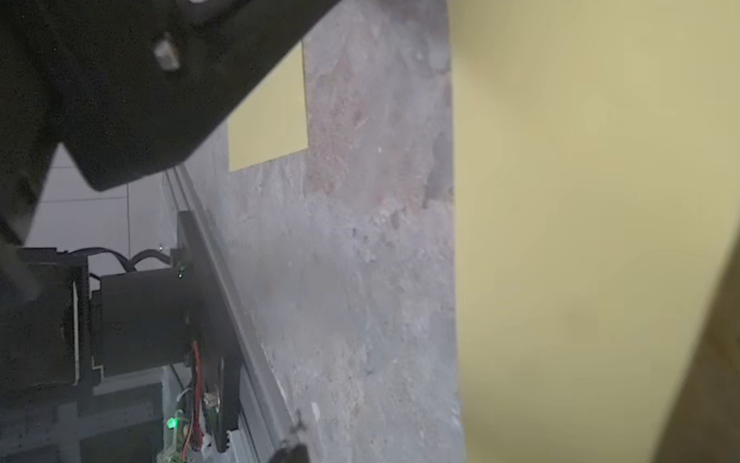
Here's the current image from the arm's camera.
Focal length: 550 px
(1) When you look at this photo, can you tell me which of the two, pixel [662, 410] or pixel [323, 194], is positioned farther away from the camera that took it?
Solution: pixel [323, 194]
(2) Find the depth of pixel [284, 265]. [inches] Round it. Just the number.
Solution: 9
(3) I need the actual distance from pixel [365, 284] to pixel [308, 197], not the on-screen one. [inches] Round it. Just the number.
Solution: 2
(4) In this picture, how far from the camera is pixel [375, 213] in inches? Round it. Just the number.
Solution: 6
(5) Can you tell me whether pixel [308, 197] or pixel [647, 438] is closer to the camera?
Solution: pixel [647, 438]
